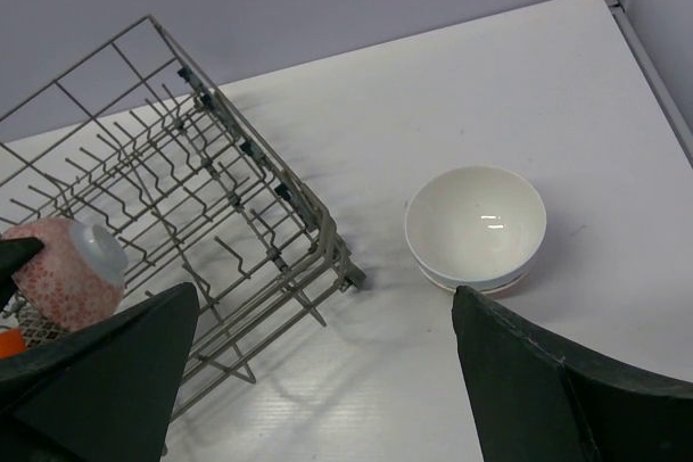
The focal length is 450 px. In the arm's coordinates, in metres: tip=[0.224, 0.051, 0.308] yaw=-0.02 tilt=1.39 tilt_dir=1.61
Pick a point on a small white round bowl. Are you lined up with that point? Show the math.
Small white round bowl: at (477, 219)
Where the gripper would land if it went straight down: (434, 417)
Error right in the picture ≈ 0.063 m
Error up in the picture ≈ 0.185 m
Picture right, in the arm's axes = (cos(yaw), sin(yaw)) = (cos(-0.02), sin(-0.02)) = (1.000, -0.020)
Picture up, in the arm's axes = (-sin(yaw), cos(yaw)) = (0.020, 1.000)
Move = error right × picture right + error up × picture up = 0.063 × (1.000, -0.020) + 0.185 × (0.020, 1.000) = (0.067, 0.184) m
Target = tip + move = (0.224, 0.051) + (0.067, 0.184) = (0.291, 0.235) m
Distance to move = √(0.067² + 0.184²) = 0.196 m
Lined up (within 0.02 m)? 0.196 ≥ 0.02, so no
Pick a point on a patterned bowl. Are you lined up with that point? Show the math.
Patterned bowl: at (72, 281)
Where the gripper would land if it went straight down: (434, 417)
Error right in the picture ≈ -0.259 m
Error up in the picture ≈ 0.087 m
Picture right, in the arm's axes = (cos(yaw), sin(yaw)) = (cos(-0.02), sin(-0.02)) = (1.000, -0.020)
Picture up, in the arm's axes = (-sin(yaw), cos(yaw)) = (0.020, 1.000)
Move = error right × picture right + error up × picture up = -0.259 × (1.000, -0.020) + 0.087 × (0.020, 1.000) = (-0.257, 0.092) m
Target = tip + move = (0.224, 0.051) + (-0.257, 0.092) = (-0.033, 0.143) m
Distance to move = √((-0.257)² + 0.092²) = 0.273 m
Lined up (within 0.02 m)? 0.273 ≥ 0.02, so no
